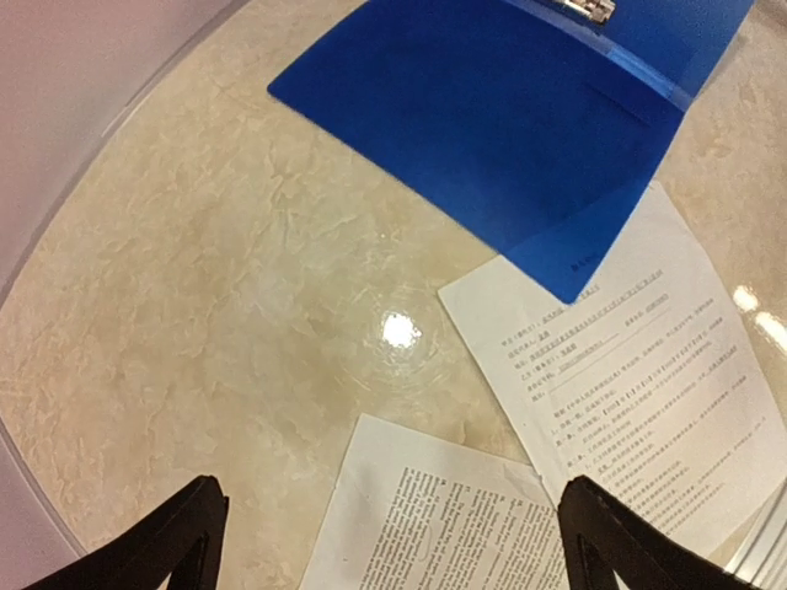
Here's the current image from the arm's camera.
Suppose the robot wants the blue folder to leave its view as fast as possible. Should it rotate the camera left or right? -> left
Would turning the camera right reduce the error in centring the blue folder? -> yes
